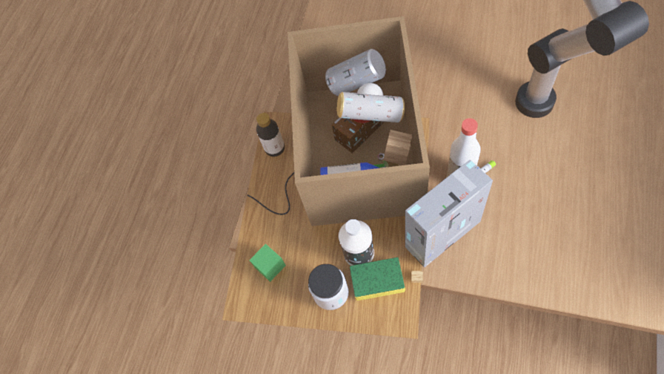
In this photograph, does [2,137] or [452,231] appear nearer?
[452,231]

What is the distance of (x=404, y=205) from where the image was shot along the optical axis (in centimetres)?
124.2

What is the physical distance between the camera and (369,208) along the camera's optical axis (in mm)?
1239

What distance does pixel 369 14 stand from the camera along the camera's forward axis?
5.129ft

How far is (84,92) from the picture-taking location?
2.41 m

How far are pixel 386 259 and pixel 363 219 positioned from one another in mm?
119

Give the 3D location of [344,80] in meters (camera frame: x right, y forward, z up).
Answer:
(0.028, 1.242, 0.231)

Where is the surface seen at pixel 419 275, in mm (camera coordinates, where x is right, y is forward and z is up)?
(184, 1211, -187)

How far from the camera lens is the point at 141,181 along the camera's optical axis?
7.170 feet

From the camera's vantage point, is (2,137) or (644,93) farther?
(2,137)

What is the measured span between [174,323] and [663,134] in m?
1.54

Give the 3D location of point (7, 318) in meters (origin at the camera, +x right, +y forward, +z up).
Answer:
(-1.135, 2.001, -0.460)

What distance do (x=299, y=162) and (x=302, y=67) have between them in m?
0.34

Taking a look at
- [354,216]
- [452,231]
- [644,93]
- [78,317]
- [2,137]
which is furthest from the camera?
[2,137]

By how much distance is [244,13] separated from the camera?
2504mm

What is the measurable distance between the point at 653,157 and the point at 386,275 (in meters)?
0.66

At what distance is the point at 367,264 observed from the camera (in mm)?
1216

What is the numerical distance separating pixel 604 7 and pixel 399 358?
1185 mm

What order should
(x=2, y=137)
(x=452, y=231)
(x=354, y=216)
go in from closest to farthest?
(x=452, y=231) < (x=354, y=216) < (x=2, y=137)

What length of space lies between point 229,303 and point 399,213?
42.2 cm

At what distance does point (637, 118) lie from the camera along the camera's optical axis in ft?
4.37

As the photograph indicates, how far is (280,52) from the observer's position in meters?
2.39
